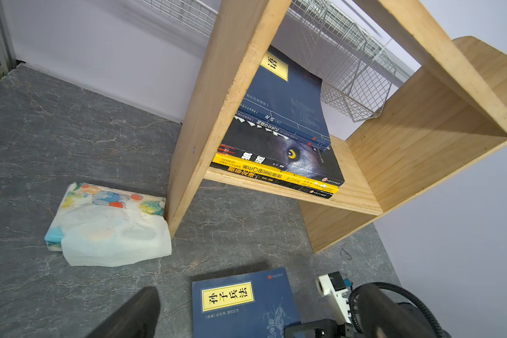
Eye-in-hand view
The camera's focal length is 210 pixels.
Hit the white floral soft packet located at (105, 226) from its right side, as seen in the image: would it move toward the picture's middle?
No.
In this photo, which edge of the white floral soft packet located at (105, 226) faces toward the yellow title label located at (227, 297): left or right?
Right.
